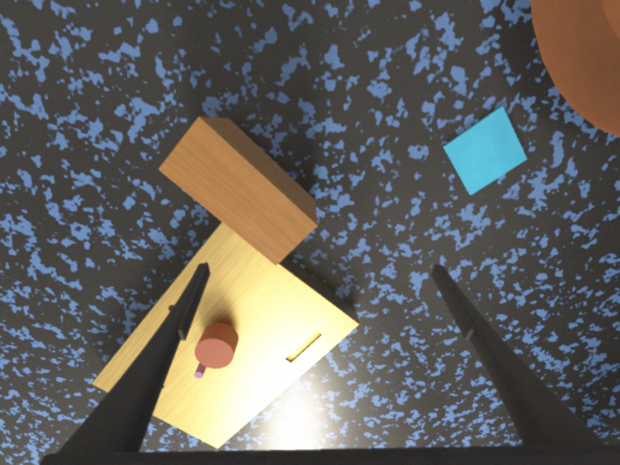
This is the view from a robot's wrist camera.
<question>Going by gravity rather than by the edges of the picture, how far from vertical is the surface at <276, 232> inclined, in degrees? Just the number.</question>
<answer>90</answer>
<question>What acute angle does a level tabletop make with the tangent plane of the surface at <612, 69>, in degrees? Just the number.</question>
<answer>18</answer>
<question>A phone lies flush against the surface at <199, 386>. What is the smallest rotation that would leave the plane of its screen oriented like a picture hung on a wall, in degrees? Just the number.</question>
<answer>90</answer>
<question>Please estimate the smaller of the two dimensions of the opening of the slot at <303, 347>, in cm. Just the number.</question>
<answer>0.8</answer>
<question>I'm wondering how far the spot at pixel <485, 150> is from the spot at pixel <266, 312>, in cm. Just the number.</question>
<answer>21.3</answer>
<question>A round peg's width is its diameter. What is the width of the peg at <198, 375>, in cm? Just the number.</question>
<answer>0.8</answer>
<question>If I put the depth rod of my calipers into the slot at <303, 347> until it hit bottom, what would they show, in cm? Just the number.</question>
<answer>0.3</answer>
